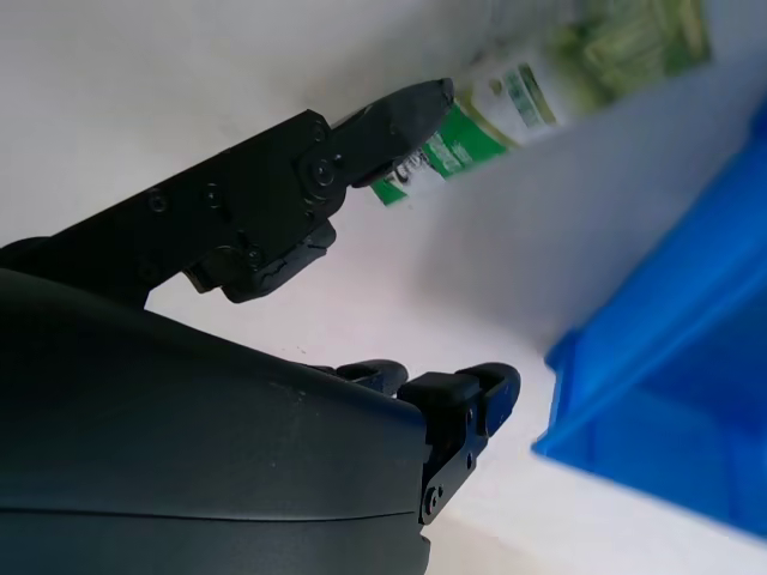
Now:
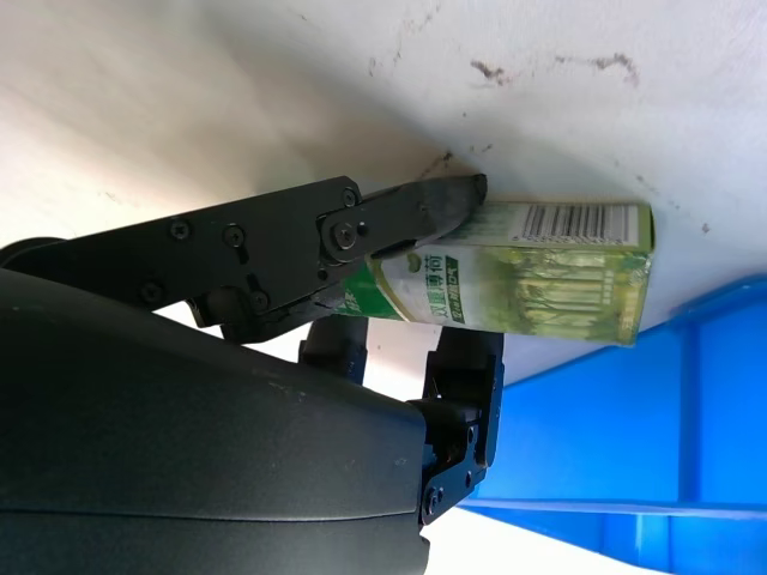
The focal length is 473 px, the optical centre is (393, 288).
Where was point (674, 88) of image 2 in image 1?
out of view
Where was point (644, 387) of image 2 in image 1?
[735, 192]
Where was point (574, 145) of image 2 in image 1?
out of view
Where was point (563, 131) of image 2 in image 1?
out of view
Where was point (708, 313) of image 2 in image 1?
out of view
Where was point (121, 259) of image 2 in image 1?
on the gripper
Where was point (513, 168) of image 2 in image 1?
out of view
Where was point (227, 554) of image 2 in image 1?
on the gripper
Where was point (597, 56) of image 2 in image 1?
out of view
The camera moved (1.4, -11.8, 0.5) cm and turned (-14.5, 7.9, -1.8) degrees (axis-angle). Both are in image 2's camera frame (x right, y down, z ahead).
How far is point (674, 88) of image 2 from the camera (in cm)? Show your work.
In image 1: out of view, so can't triangulate
Depth by eye ≈ 10.3 cm
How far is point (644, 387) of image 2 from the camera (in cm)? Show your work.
In image 1: (735, 192)
Lens distortion: small
Corrected for the turn = (735, 192) rotated by (14.5, -7.9, 1.8) degrees = (671, 83)
Disparity in y = 83 - 387 = -304 px
Pixels from centre = 83 - 288 = -205 px
Depth = (focal length * move down - pixels from centre * move ahead) / disparity = (473 * (-11.8) - (-205) * 0.5) / (-304) = (-5581.4 - (-102.5)) / (-304) = -5478.9 / (-304) = 18.0 cm
